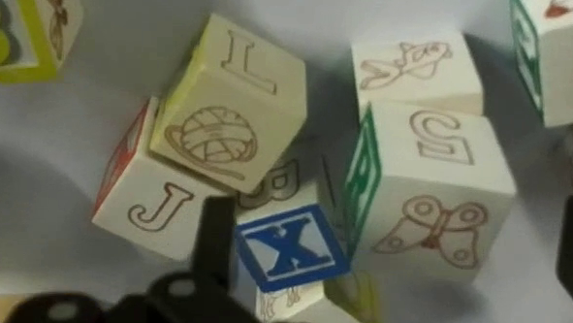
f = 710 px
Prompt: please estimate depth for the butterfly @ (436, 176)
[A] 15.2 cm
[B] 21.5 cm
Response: [A] 15.2 cm

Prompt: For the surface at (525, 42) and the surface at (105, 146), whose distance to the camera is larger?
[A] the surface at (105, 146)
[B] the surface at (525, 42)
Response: [A] the surface at (105, 146)

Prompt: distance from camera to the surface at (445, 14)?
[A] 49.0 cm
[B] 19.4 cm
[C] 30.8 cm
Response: [B] 19.4 cm

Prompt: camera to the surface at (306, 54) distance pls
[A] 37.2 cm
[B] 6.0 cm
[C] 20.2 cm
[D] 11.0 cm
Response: [C] 20.2 cm

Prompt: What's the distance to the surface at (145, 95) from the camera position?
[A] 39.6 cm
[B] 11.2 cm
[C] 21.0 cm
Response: [C] 21.0 cm

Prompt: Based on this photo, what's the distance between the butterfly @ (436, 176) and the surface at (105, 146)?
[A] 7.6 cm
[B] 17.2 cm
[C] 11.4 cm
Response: [C] 11.4 cm

